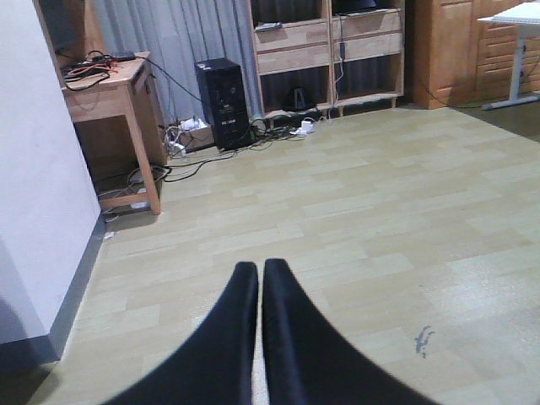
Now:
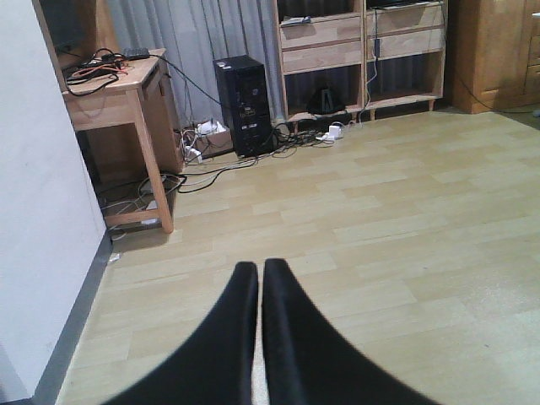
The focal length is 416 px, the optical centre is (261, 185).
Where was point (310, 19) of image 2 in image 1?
[281, 25]
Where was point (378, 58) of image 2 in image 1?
[344, 60]
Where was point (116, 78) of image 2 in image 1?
[107, 75]
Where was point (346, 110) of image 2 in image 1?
[317, 108]
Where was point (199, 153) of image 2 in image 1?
[183, 147]
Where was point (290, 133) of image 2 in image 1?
[266, 129]
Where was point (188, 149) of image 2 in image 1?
[172, 144]
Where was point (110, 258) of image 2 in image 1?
[105, 236]
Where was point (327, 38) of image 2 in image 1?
[298, 42]
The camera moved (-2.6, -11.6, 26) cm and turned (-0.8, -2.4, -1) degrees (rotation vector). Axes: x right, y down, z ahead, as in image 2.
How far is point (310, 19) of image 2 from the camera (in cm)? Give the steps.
Match in image 1: (281, 25)
Lens distortion: small
Without the rotation = (281, 25) rotated by (0.8, 2.4, 1) degrees = (302, 18)
Shift in x = 302 − 310 = -8 px, too small to triangulate
Estimated depth ≈ 274.9 cm
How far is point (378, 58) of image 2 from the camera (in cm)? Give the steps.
Match in image 1: (344, 60)
Lens distortion: small
Without the rotation = (344, 60) rotated by (0.8, 2.4, 1) degrees = (365, 54)
Shift in x = 365 − 378 = -13 px
Pixels from centre = 365 − 261 = 104 px
Depth = (focal length × move right − pixels from centre × move ahead) / shift = (416 × (-2.6) − 104 × 26) / (-13) = (-1081.6 − 2704) / (-13) = -3785.6 / (-13) = 291.2 cm
